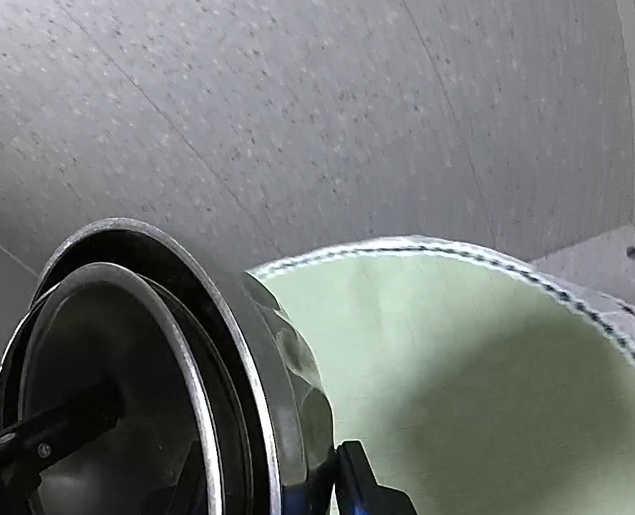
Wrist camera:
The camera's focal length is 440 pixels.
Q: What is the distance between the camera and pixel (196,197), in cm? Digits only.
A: 115.6
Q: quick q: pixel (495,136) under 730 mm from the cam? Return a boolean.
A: False
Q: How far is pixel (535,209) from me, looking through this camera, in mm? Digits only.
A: 1260
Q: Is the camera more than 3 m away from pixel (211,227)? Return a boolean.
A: False
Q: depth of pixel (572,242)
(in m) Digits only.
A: 1.352
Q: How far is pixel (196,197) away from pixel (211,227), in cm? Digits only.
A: 11.3
